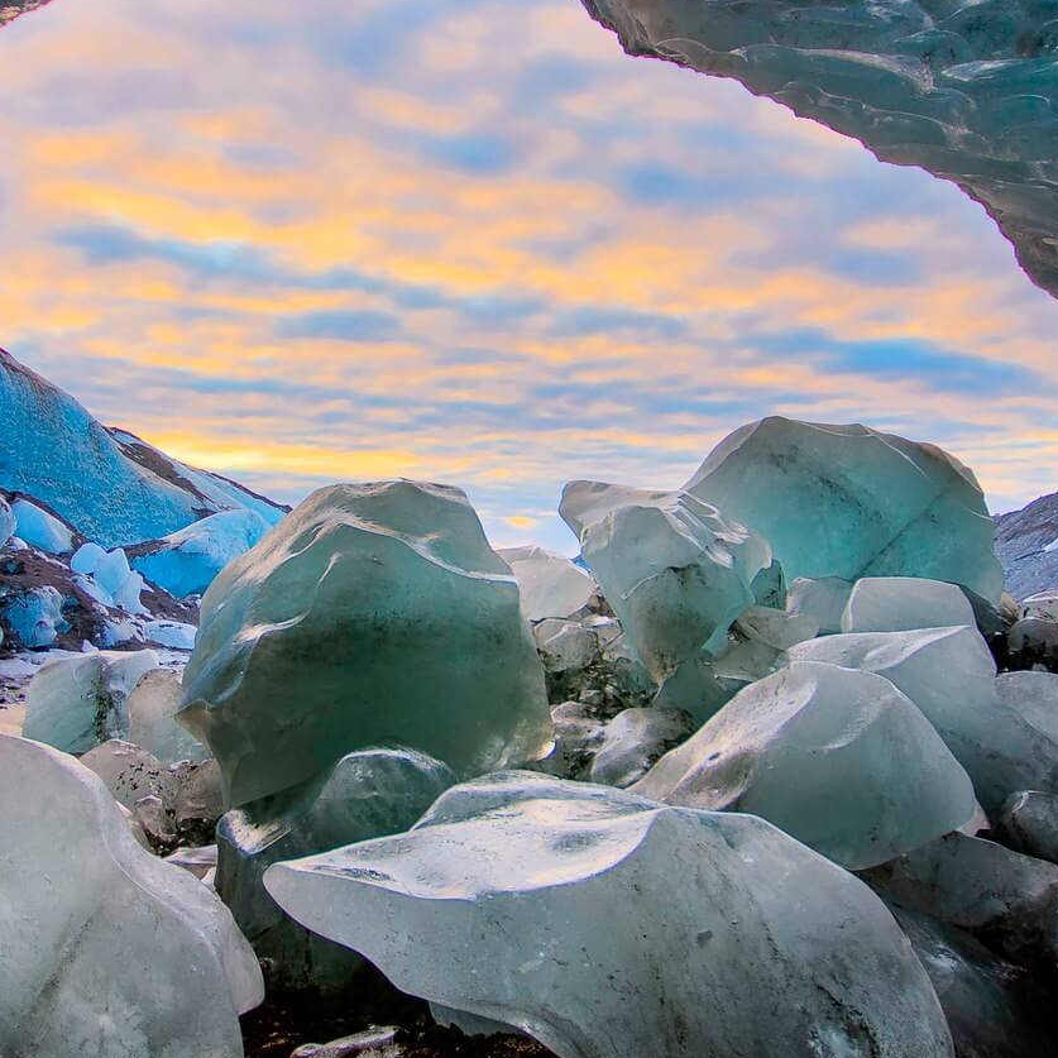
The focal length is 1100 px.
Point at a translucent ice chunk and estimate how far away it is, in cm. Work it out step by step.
Position in the image: (650, 952)
Opposite edges: (272, 869), (951, 1056)
Apparent size = √((951 - 272)² + (1056 - 869)²) = 704 px
Actual size ≈ 90.0 cm
Depth = focal length × actual size / apparent size = 1100 × 90.0 / 704 = 140.6 cm
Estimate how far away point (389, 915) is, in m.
1.399
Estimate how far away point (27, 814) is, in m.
1.567
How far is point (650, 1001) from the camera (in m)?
1.409
